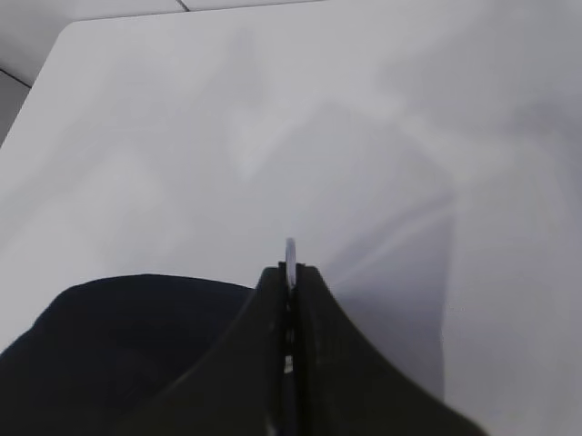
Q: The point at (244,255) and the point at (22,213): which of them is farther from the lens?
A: The point at (22,213)
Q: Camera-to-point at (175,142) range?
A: 479 millimetres
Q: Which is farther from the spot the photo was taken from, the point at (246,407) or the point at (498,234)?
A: The point at (498,234)
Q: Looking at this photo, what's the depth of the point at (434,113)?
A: 359 millimetres
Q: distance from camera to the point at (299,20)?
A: 461 millimetres
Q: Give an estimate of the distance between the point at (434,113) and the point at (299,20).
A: 188 millimetres
